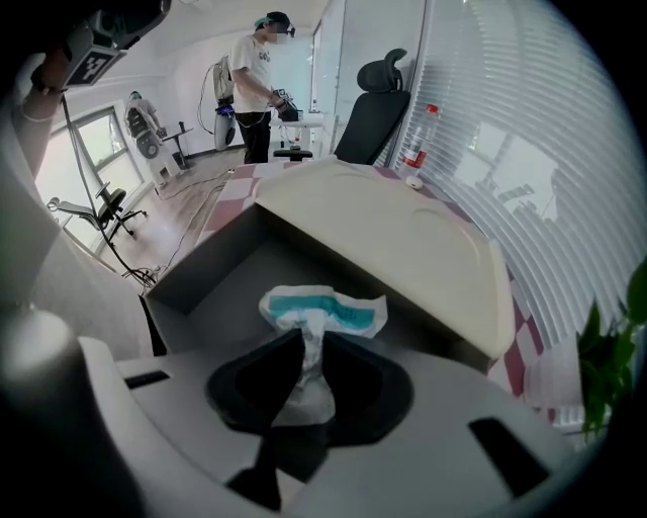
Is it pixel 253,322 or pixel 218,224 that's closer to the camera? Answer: pixel 253,322
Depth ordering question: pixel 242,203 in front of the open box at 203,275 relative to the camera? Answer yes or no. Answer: no
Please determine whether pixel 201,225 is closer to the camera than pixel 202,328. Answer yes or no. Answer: no
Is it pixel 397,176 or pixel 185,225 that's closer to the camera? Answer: pixel 397,176
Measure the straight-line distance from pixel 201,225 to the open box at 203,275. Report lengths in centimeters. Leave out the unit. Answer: 166.3
